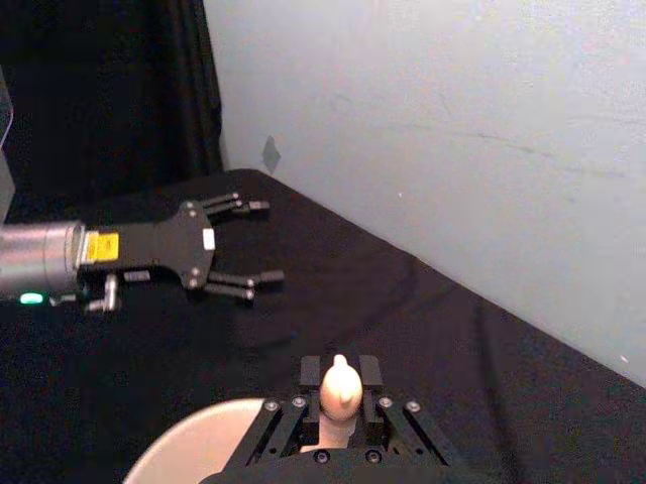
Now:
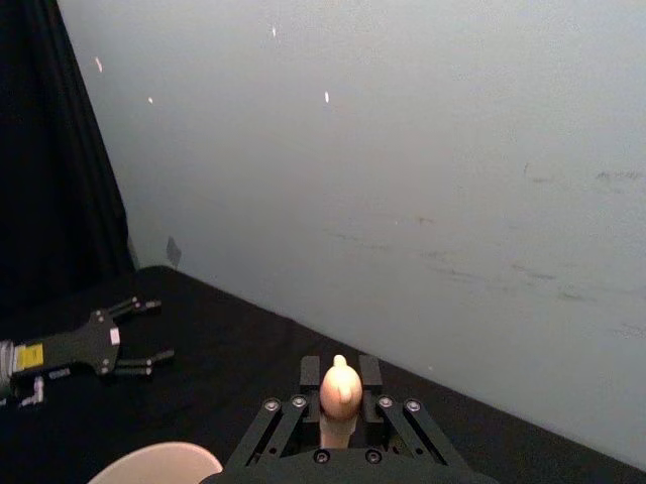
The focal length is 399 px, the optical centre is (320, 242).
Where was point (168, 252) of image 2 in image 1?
[264, 155]
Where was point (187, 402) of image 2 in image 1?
[285, 339]
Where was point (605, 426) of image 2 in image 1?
out of view
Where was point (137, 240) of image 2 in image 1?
[231, 139]
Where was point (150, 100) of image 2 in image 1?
out of view
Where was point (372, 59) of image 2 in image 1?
out of view
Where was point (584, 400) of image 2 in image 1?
out of view
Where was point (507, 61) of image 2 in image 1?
out of view
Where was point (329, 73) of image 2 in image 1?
out of view
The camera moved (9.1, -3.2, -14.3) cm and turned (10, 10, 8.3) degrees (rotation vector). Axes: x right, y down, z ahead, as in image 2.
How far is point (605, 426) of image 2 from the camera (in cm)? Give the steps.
Match in image 1: out of view, so can't triangulate
Depth by eye ≈ 40.8 cm
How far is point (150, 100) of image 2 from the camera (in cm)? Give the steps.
Match in image 1: out of view, so can't triangulate
Depth by eye ≈ 75.5 cm
